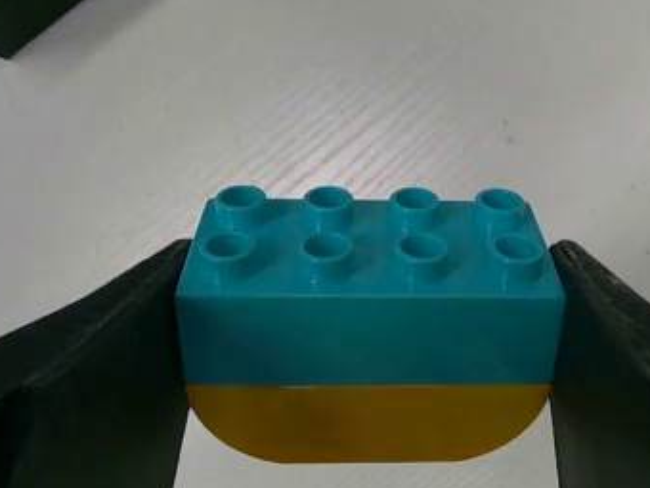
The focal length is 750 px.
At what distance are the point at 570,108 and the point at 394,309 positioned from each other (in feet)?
0.645

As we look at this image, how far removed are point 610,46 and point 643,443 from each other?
0.239 meters

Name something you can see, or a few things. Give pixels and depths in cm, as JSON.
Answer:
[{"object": "teal brick", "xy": [362, 286], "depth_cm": 12.2}]

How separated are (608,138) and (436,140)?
0.068 metres

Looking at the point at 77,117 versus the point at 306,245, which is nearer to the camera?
the point at 306,245

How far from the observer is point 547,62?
28.9 centimetres

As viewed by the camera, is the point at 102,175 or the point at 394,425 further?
the point at 102,175

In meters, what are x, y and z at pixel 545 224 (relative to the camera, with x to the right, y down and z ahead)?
(0.086, -0.007, 0.287)

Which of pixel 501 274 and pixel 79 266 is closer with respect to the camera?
pixel 501 274

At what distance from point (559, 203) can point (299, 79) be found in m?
0.120

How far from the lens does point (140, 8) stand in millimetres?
338

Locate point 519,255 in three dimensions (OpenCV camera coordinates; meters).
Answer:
(0.034, 0.002, 0.128)

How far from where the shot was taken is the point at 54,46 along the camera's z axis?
0.348 meters

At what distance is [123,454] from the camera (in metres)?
0.109

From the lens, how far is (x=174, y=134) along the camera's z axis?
330 mm

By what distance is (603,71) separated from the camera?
11.14 inches

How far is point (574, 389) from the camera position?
0.367 ft

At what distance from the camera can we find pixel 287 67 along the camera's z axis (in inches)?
12.52
